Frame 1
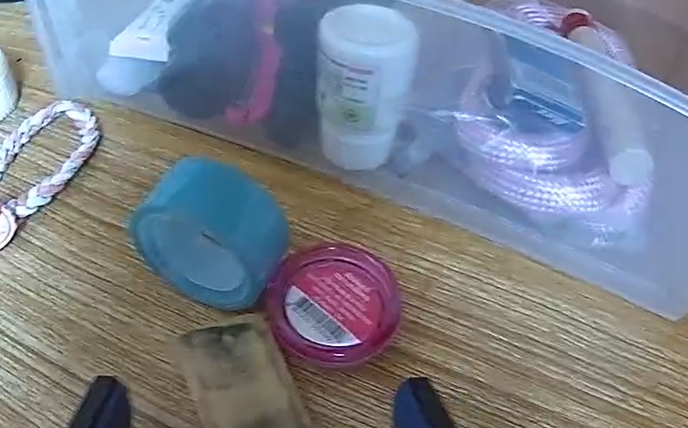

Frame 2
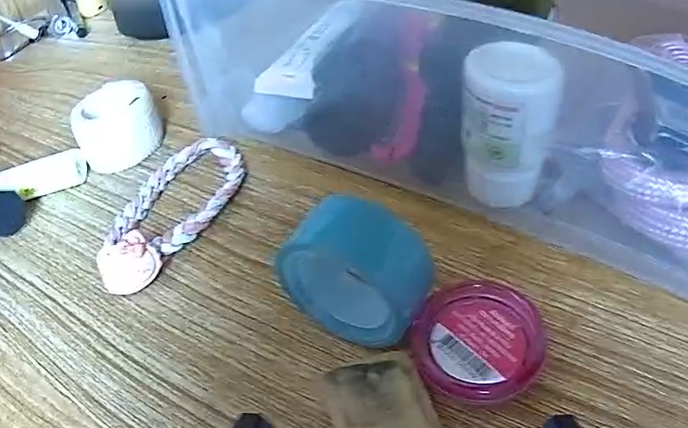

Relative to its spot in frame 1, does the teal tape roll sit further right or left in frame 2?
right
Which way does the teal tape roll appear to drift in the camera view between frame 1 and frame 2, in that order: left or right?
right
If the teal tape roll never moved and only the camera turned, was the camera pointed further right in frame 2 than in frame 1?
no
